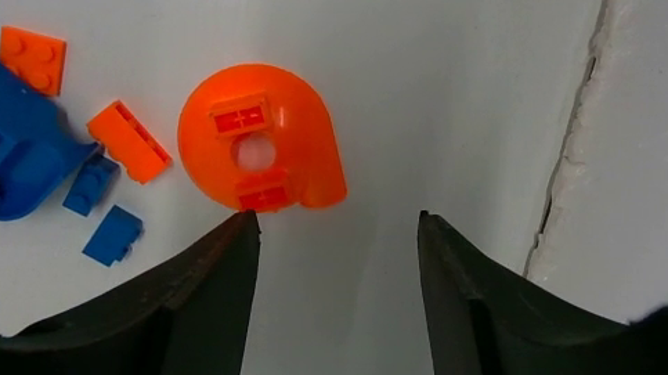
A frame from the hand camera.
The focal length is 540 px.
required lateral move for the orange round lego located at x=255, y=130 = left
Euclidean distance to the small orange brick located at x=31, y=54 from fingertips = 0.097 metres
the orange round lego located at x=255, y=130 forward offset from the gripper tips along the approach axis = 0.019 metres
